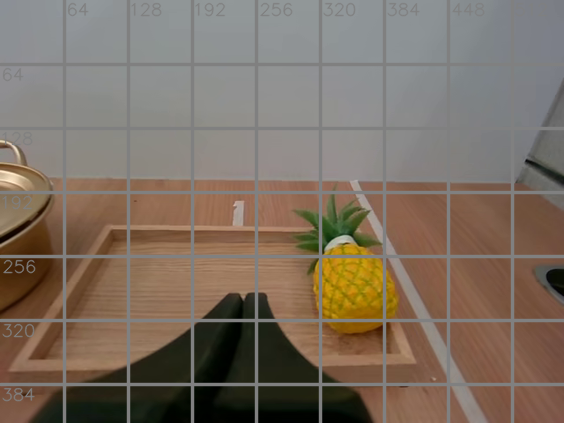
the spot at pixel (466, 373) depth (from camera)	247 mm
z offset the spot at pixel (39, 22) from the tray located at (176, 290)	76 mm
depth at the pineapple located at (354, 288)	234 mm
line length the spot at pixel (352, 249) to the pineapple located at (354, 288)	37 mm
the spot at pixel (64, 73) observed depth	399 mm
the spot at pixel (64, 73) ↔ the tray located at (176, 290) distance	305 mm
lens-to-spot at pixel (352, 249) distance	262 mm
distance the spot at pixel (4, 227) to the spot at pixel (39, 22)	258 mm
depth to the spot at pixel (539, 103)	460 mm
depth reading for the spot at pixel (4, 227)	249 mm
